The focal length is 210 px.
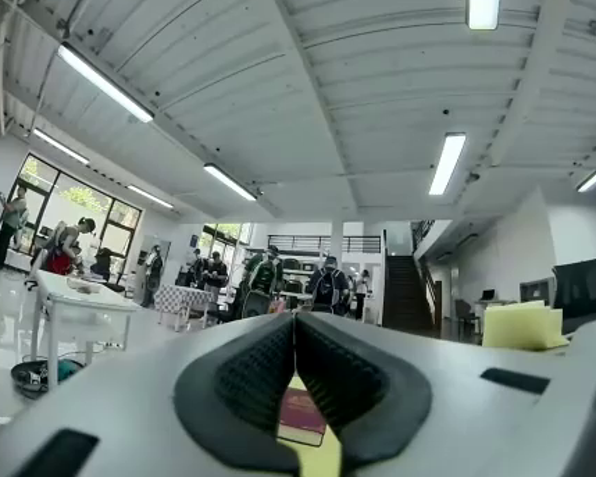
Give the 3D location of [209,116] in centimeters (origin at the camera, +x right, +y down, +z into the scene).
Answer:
(-106.2, -143.9, 210.9)

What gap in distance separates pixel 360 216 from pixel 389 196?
81.7cm

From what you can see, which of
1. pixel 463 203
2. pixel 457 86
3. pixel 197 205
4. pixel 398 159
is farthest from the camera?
pixel 197 205

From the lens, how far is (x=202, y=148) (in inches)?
105.94

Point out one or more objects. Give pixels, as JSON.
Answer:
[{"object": "counter", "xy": [320, 474]}, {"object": "book", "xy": [302, 416]}]

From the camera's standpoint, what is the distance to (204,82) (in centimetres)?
164.8

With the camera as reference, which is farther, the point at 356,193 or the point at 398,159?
the point at 356,193

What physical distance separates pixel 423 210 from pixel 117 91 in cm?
494.5

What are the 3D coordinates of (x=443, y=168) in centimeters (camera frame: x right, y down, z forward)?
(162.1, -72.7, 197.0)

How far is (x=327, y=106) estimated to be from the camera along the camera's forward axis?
186.4 cm

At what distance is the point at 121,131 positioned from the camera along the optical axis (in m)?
2.314

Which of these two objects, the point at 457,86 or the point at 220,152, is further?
the point at 220,152

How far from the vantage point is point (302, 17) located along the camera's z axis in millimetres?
1026

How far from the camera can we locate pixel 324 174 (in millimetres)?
3185

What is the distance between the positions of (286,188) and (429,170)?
7.892ft

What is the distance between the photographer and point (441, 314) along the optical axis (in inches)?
185.98

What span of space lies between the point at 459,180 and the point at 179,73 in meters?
4.009

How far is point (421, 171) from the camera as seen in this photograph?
2676 millimetres
